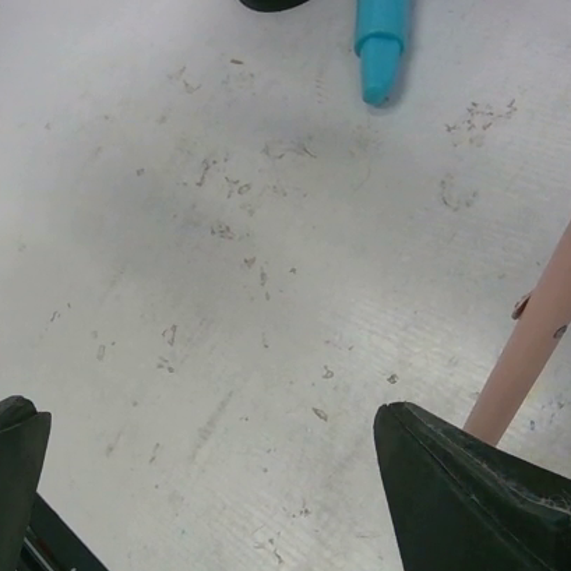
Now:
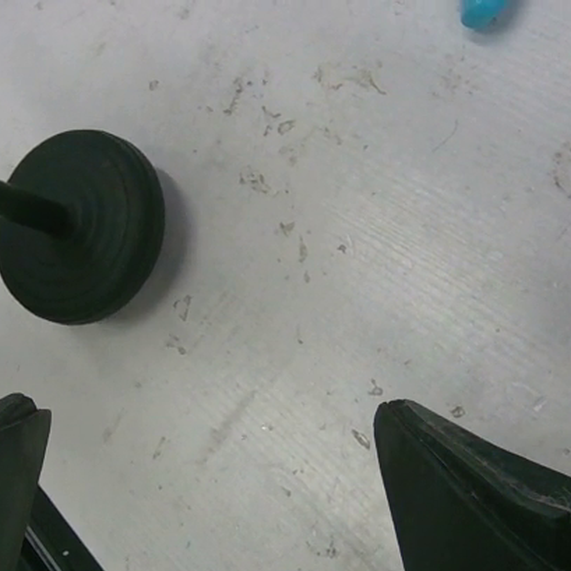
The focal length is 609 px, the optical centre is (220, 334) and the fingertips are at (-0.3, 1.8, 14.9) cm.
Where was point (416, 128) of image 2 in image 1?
[340, 177]
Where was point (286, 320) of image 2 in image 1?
[254, 331]
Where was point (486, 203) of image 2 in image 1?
[396, 222]
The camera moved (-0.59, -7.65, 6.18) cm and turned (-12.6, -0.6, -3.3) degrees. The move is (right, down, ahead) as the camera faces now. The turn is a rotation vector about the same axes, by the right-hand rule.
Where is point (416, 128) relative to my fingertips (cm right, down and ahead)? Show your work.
Same point in image 1: (340, 177)
Lens distortion: small
Without the rotation = (340, 177) rotated by (12.6, 0.6, 3.3) degrees = (371, 31)
Parallax in y = 31 - 128 = -97 px
Pixels from centre = 31 - 334 = -303 px
Depth = (focal length × move down - pixels from centre × move ahead) / parallax = (609 × (-7.65) - (-303) × 6.18) / (-97) = (-4658.85 - (-1872.54)) / (-97) = -2786.31 / (-97) = 28.7 cm
Right of the camera = (x - centre x) × depth / focal length = (416 - 220) × 28.7 / 609 = 9.2 cm
Down from the camera = (y - centre y) × depth / focal length = (128 - 334) × 28.7 / 609 = -9.7 cm
From the fingertips = (right, down, depth) - fingertips = (9.2, -9.7, 28.7) - (-0.3, 1.8, 14.9) = (9.5, -11.5, 13.8) cm
Between the fingers? no
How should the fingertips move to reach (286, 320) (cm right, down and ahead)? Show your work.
Same point in image 1: (254, 331)
Lens distortion: small
Without the rotation = (254, 331) rotated by (12.6, 0.6, 3.3) degrees = (265, 197)
Parallax in y = 197 - 320 = -123 px
Pixels from centre = 197 - 334 = -137 px
Depth = (focal length × move down - pixels from centre × move ahead) / parallax = (609 × (-7.65) - (-137) × 6.18) / (-123) = (-4658.85 - (-846.66)) / (-123) = -3812.19 / (-123) = 31.0 cm
Right of the camera = (x - centre x) × depth / focal length = (286 - 220) × 31.0 / 609 = 3.4 cm
Down from the camera = (y - centre y) × depth / focal length = (320 - 334) × 31.0 / 609 = -0.7 cm
From the fingertips = (right, down, depth) - fingertips = (3.4, -0.7, 31.0) - (-0.3, 1.8, 14.9) = (3.7, -2.5, 16.1) cm
Between the fingers? no
